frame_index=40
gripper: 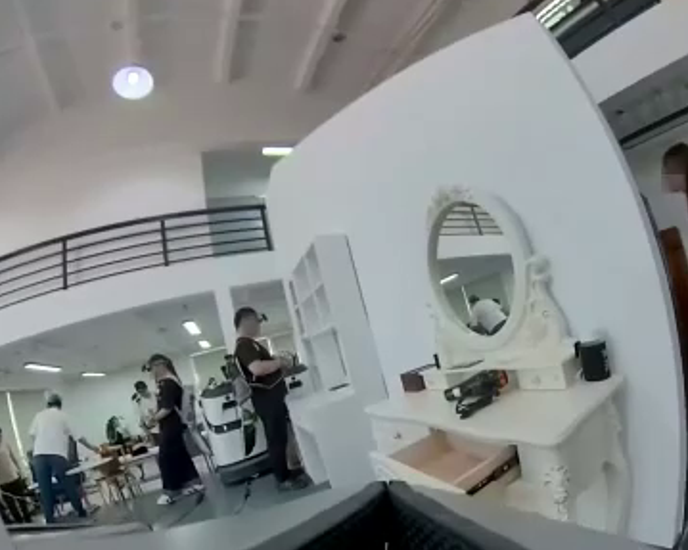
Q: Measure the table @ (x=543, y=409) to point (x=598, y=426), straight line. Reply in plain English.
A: Just about 0.181 meters.
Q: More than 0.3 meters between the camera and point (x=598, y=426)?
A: yes
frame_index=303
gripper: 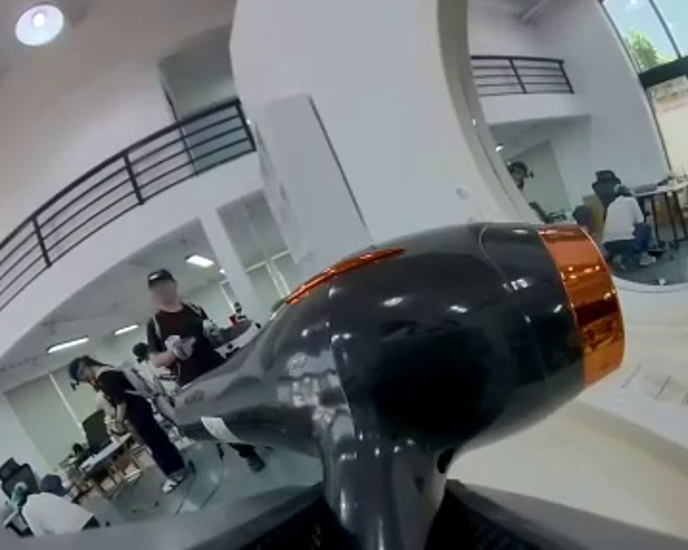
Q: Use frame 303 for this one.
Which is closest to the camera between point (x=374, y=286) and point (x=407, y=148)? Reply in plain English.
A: Point (x=374, y=286), by the look of it.
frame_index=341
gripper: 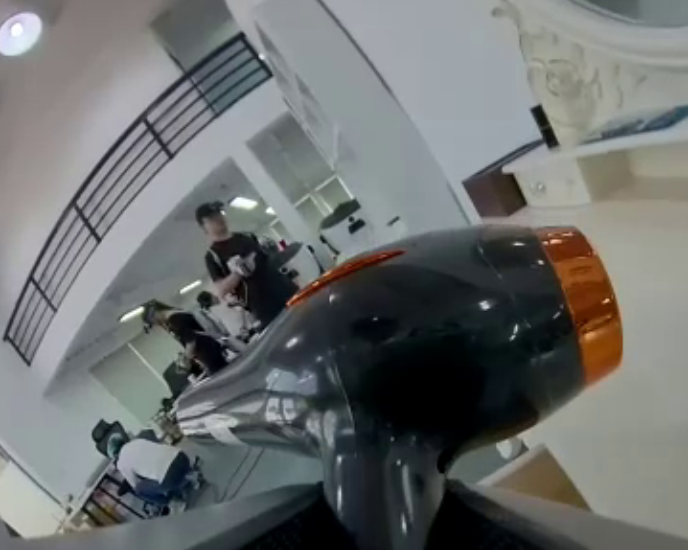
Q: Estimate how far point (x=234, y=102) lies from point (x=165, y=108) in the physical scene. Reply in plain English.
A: 0.883 meters or so.
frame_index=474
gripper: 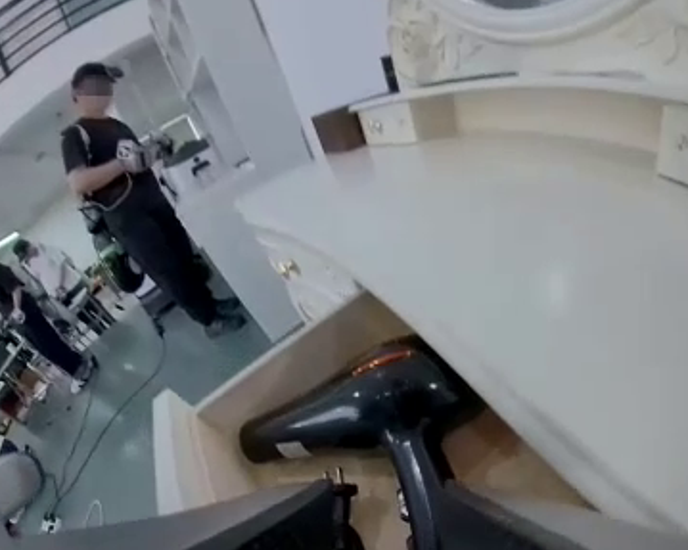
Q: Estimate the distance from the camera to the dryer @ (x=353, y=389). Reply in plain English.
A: It's 0.198 meters away.
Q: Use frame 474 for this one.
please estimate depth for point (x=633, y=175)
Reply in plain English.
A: I'd say 0.210 meters.
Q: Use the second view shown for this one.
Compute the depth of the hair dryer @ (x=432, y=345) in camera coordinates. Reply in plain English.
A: Depth: 0.079 meters.
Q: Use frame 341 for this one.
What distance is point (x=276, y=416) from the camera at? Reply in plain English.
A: Depth: 0.097 meters.
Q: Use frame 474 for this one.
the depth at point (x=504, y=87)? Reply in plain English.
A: Looks like 0.316 meters.
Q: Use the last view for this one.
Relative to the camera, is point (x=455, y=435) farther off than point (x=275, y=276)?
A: no
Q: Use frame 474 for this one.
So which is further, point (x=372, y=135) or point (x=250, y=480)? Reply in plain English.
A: Probably point (x=372, y=135).
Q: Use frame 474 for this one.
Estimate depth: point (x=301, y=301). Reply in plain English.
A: Roughly 0.600 meters from the viewpoint.
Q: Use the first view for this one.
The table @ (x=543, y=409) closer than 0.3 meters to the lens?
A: no
